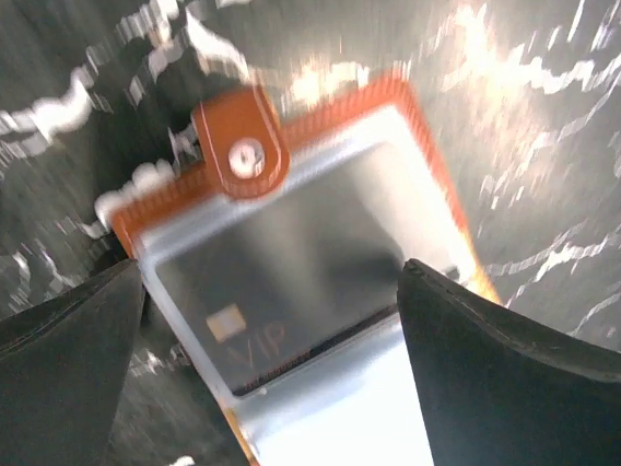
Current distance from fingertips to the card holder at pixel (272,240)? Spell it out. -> One centimetre
